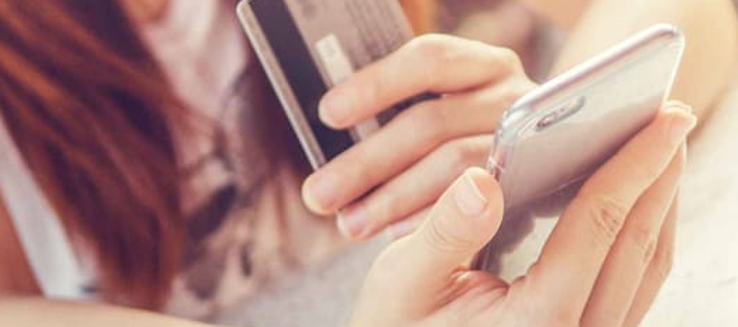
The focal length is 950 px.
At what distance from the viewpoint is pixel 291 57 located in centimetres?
53

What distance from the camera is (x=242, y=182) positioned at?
780 millimetres

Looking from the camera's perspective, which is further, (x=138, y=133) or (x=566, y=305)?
(x=138, y=133)

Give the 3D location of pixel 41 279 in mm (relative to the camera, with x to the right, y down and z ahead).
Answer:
(-260, 92, 771)

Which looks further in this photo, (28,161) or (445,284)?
(28,161)

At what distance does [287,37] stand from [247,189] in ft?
0.93

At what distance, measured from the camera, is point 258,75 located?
761 mm

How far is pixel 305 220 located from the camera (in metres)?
0.82

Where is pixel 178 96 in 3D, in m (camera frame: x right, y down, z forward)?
(-0.15, -0.05, 0.73)

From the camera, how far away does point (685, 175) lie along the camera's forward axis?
0.68 meters

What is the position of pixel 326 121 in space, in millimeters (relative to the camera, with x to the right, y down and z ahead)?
(-23, -23, 521)

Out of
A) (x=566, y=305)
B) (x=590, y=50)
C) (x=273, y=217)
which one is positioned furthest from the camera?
(x=273, y=217)

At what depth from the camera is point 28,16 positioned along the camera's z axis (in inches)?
25.9

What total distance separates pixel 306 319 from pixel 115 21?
0.85 ft

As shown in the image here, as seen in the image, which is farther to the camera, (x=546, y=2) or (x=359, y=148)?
(x=546, y=2)

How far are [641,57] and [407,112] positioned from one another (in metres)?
0.16

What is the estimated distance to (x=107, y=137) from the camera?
0.71 m

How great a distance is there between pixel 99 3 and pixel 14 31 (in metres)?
0.06

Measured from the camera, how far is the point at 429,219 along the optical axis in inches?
15.9

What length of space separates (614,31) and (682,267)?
18 centimetres

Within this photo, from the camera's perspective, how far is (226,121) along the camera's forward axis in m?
0.76

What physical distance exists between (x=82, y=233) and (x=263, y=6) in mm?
299

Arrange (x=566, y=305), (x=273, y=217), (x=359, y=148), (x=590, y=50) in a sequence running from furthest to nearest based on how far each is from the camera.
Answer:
(x=273, y=217) > (x=590, y=50) > (x=359, y=148) > (x=566, y=305)
